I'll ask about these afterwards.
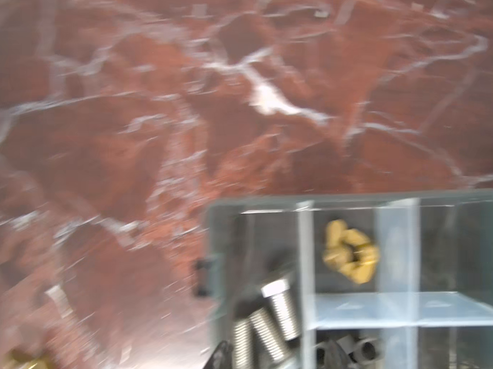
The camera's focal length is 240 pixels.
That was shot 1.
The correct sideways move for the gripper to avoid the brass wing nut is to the left.
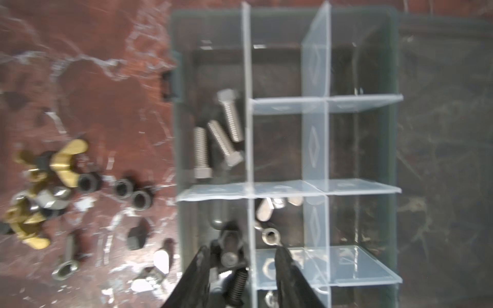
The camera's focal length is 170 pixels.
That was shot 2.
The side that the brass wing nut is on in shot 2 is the left.
